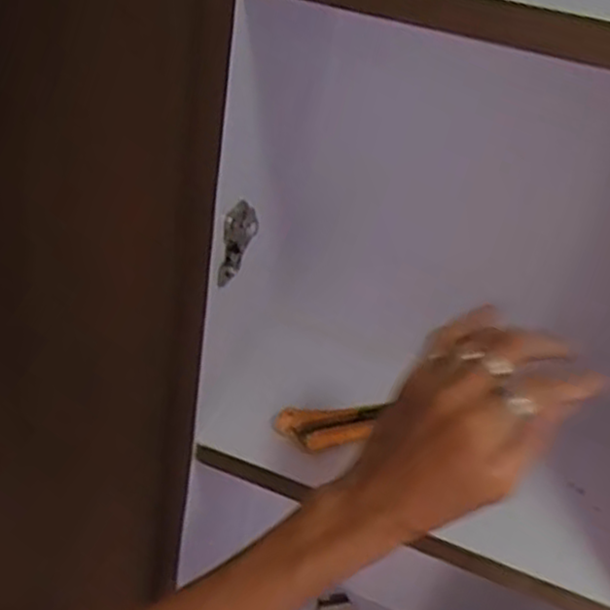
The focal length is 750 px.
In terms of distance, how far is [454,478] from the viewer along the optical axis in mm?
403

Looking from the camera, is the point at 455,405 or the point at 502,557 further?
the point at 502,557

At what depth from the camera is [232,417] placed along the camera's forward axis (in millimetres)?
661

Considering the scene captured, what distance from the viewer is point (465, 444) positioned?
396 millimetres

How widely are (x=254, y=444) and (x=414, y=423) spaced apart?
283 mm

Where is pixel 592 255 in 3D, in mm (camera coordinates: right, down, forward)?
(233, -40, 630)

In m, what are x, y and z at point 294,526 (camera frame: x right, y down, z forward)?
(-0.006, 0.124, 0.417)

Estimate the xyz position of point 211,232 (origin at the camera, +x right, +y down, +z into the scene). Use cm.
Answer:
(-5.9, -4.6, 46.4)

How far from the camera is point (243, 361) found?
0.657 metres

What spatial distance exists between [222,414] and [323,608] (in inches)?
13.51

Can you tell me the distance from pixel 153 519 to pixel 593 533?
1.132 ft

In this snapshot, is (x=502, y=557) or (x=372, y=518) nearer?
(x=372, y=518)

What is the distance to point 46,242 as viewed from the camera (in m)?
0.552

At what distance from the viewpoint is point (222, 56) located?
401 mm

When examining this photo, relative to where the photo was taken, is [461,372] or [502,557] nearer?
[461,372]

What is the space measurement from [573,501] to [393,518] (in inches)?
9.13

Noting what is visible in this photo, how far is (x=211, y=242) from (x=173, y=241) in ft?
0.084

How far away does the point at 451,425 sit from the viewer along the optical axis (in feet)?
1.301

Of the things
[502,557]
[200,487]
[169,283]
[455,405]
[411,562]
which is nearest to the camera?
[455,405]

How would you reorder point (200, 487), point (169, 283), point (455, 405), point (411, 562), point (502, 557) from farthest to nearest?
1. point (411, 562)
2. point (200, 487)
3. point (502, 557)
4. point (169, 283)
5. point (455, 405)

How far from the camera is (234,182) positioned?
471 millimetres

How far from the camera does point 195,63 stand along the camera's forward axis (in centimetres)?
40.7

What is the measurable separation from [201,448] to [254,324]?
12.6cm
